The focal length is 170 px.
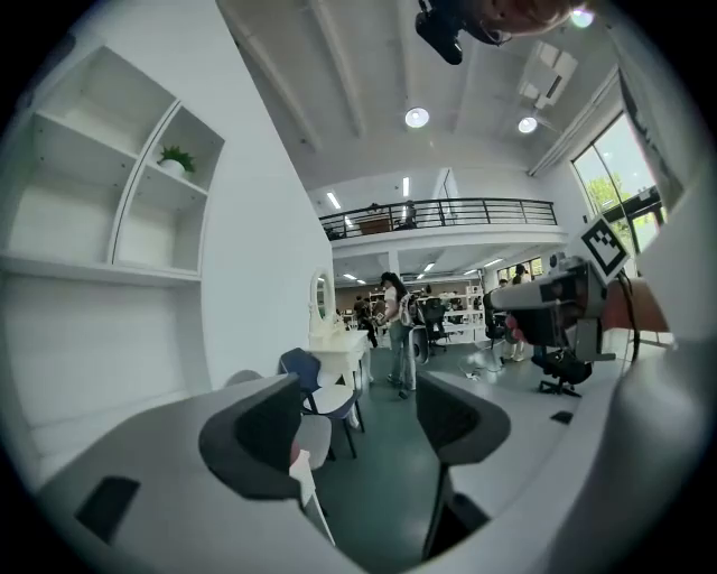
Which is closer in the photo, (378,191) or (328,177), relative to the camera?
(328,177)

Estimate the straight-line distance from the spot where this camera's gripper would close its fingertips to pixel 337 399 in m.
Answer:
1.340

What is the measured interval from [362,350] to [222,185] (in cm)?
194.2

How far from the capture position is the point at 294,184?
1547mm

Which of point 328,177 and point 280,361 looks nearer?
point 280,361

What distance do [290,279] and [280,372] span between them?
2.545 ft

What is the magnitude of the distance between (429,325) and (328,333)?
90.27 inches

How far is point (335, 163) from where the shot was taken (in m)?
4.597

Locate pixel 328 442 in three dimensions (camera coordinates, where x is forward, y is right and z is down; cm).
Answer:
(72.6, -15.2, 82.6)

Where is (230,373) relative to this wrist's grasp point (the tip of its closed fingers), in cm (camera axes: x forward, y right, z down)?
(62.3, -69.2, 40.1)

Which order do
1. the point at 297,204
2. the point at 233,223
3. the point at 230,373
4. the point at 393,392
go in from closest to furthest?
the point at 230,373 → the point at 233,223 → the point at 297,204 → the point at 393,392

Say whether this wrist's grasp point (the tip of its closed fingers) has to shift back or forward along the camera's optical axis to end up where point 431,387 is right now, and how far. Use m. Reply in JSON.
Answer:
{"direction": "back", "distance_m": 0.037}

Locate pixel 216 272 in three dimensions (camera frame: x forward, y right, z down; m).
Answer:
(0.730, -0.727, -0.088)

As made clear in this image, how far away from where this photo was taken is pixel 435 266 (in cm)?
578.1

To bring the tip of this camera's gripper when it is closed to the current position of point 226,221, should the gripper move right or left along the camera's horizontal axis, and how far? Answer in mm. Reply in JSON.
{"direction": "left", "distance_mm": 747}

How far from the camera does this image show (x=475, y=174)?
4.082 metres

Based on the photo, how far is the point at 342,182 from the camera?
4.871 m

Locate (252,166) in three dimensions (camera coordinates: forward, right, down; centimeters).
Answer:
(94.2, -75.0, -89.0)

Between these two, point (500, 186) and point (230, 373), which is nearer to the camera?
point (230, 373)

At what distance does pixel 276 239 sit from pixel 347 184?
521.3 cm

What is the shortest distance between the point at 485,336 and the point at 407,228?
354.4 cm

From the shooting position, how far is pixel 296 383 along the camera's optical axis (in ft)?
0.273

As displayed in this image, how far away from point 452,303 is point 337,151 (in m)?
5.603

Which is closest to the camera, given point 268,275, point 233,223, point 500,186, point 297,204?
point 233,223

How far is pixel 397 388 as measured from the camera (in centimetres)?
206.2

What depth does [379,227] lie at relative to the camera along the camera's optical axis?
4.511 m

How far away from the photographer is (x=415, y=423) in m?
1.320
